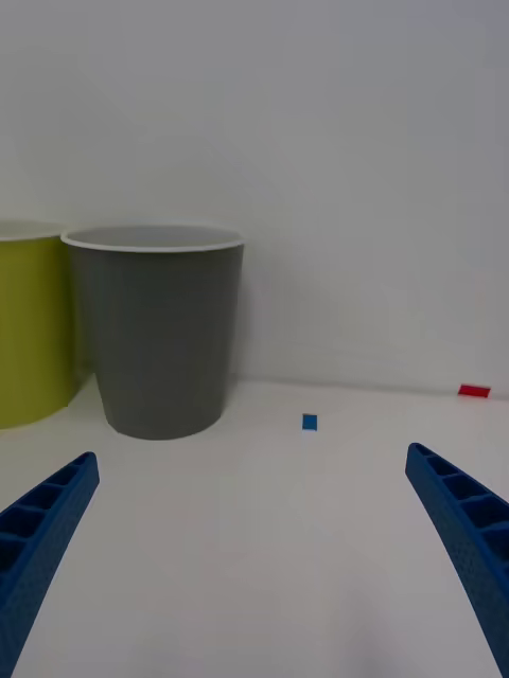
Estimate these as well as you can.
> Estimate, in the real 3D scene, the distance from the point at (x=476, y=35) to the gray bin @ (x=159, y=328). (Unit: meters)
0.48
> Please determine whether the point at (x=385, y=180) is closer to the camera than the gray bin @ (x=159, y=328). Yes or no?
no
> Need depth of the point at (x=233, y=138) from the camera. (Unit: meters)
0.52
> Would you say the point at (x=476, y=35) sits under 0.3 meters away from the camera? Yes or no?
no
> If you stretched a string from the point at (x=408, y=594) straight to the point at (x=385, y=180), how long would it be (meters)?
0.45
